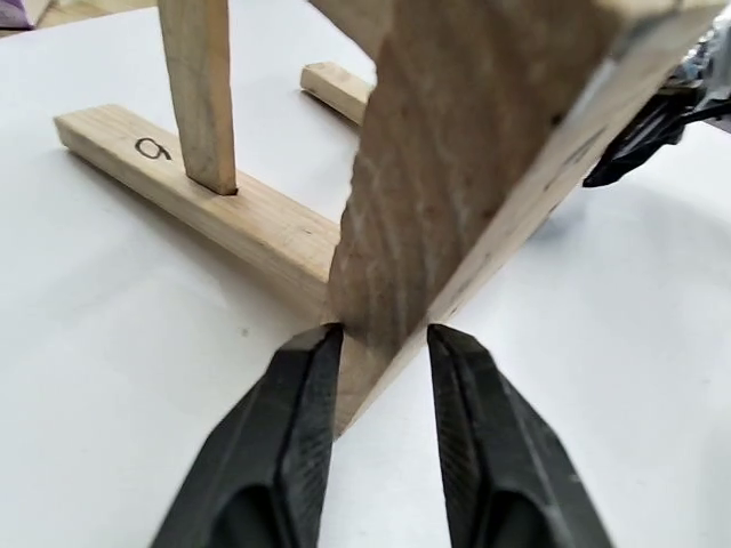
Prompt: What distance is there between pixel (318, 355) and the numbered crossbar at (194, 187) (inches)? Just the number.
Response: 6.0

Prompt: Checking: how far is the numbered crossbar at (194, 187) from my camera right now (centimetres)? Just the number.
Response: 18.0

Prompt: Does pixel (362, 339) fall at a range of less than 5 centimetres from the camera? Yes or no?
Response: no

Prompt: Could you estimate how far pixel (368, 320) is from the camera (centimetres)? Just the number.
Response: 9.2

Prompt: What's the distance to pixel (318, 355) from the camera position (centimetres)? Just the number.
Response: 7.3

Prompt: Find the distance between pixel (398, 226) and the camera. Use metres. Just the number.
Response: 0.071

